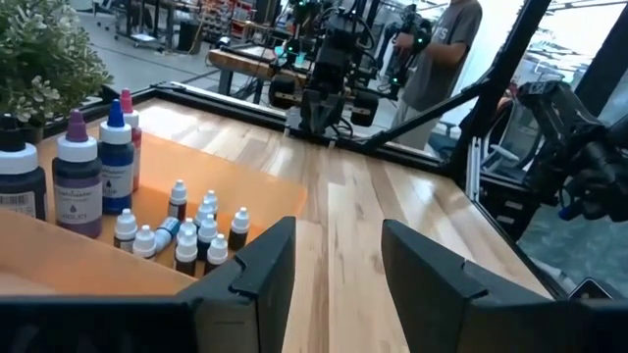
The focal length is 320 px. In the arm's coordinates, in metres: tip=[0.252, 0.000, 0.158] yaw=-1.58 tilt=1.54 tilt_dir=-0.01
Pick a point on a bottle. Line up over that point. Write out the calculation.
Bottle: at (77, 166)
Where the gripper would land: below the picture
Offset right in the picture ~ -0.196 m
Offset up in the picture ~ 0.151 m
Picture right, in the arm's axes = (cos(yaw), sin(yaw)) = (cos(-1.58), sin(-1.58)) = (-0.009, -1.000)
Picture up, in the arm's axes = (-sin(yaw), cos(yaw)) = (1.000, -0.009)
Move = offset right * picture right + offset up * picture up = -0.196 * (-0.009, -1.000) + 0.151 * (1.000, -0.009) = (0.153, 0.195) m
Goal = tip + move = (0.252, 0.000) + (0.153, 0.195) = (0.405, 0.195) m
Length of the move = sqrt(0.153**2 + 0.195**2) = 0.248 m
Lined up to begin with (within 0.02 m)? 0.248 >= 0.02, so no
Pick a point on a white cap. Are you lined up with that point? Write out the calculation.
White cap: at (125, 229)
Where the gripper would land: below the picture
Offset right in the picture ~ -0.144 m
Offset up in the picture ~ 0.132 m
Picture right, in the arm's axes = (cos(yaw), sin(yaw)) = (cos(-1.58), sin(-1.58)) = (-0.009, -1.000)
Picture up, in the arm's axes = (-sin(yaw), cos(yaw)) = (1.000, -0.009)
Move = offset right * picture right + offset up * picture up = -0.144 * (-0.009, -1.000) + 0.132 * (1.000, -0.009) = (0.133, 0.143) m
Goal = tip + move = (0.252, 0.000) + (0.133, 0.143) = (0.385, 0.143) m
Length of the move = sqrt(0.133**2 + 0.143**2) = 0.195 m
Lined up (within 0.02 m)? 0.195 >= 0.02, so no
